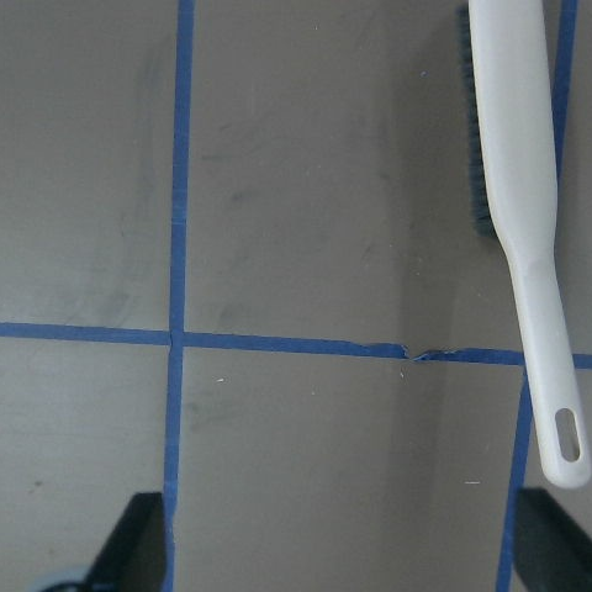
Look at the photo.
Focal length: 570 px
Input: Compute the real length of the brush handle at (560,432). No need to be exact. Spell it out.
Output: twelve centimetres
Input: What distance is the brush handle at (560,432) from the camera at? No need to be exact. Spell it out.
Output: thirty centimetres
Input: The brush handle at (560,432) less wide than 1 centimetre? Return a boolean.
Output: false
